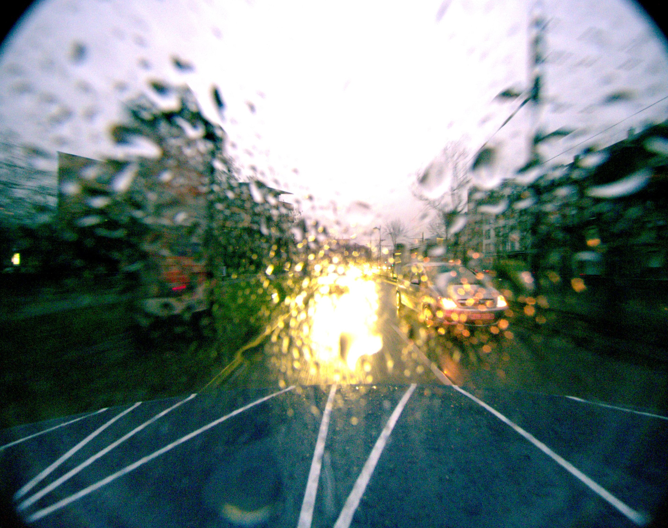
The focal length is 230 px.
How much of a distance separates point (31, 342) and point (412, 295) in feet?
27.1

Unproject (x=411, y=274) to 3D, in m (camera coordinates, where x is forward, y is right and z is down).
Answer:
(6.97, 2.27, 0.23)

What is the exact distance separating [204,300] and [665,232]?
152 feet

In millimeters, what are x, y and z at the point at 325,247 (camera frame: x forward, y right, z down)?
(63284, -2557, -5255)

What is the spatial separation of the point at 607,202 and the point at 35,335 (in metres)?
12.1

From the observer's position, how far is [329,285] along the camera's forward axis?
14.0 meters

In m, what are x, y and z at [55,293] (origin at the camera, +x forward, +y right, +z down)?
(10.58, -12.64, 1.22)

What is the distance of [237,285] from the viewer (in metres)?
16.7

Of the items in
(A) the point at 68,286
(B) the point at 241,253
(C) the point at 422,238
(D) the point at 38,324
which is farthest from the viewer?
(C) the point at 422,238

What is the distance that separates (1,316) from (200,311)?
22.9 feet

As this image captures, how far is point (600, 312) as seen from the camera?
4.59 m

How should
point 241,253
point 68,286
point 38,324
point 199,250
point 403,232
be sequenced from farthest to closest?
point 241,253
point 403,232
point 68,286
point 38,324
point 199,250

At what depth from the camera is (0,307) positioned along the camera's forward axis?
296 inches

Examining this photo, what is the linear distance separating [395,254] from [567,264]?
1432 inches

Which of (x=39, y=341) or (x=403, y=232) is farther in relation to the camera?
(x=403, y=232)

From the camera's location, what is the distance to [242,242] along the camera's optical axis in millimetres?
37181

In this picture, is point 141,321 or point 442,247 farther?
point 442,247

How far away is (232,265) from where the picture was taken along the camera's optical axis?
36285 mm

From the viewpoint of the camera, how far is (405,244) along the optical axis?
47.3 meters

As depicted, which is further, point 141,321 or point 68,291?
point 68,291

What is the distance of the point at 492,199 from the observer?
24.8 m

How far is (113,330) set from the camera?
215 inches

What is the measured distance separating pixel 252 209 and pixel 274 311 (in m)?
5.69
